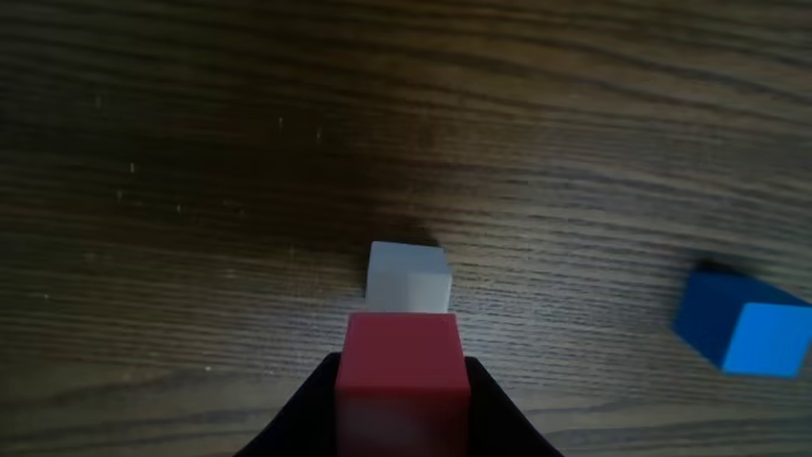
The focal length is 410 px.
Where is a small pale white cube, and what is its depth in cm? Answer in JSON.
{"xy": [411, 276], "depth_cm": 12.3}
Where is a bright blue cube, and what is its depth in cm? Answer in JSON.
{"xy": [744, 323], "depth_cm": 13.2}
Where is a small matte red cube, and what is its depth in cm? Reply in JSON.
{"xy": [405, 349], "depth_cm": 8.9}
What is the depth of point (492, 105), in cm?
13.7
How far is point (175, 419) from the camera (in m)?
0.169
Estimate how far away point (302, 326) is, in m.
0.159
